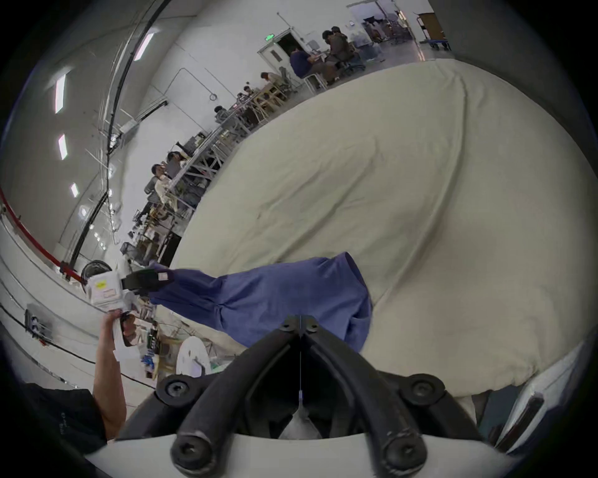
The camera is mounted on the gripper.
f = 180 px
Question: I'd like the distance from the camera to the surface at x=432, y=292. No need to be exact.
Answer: 190 millimetres.

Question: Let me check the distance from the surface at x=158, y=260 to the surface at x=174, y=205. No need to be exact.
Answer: 1025 millimetres.

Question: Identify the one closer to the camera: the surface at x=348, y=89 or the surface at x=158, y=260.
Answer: The surface at x=348, y=89.

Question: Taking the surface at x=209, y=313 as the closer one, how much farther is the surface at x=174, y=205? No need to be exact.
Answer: 1873 millimetres.

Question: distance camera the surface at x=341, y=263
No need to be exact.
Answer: 279 millimetres.

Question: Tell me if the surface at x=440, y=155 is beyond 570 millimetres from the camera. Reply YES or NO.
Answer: NO.

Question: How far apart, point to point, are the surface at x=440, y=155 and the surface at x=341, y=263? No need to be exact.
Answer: 308 millimetres.

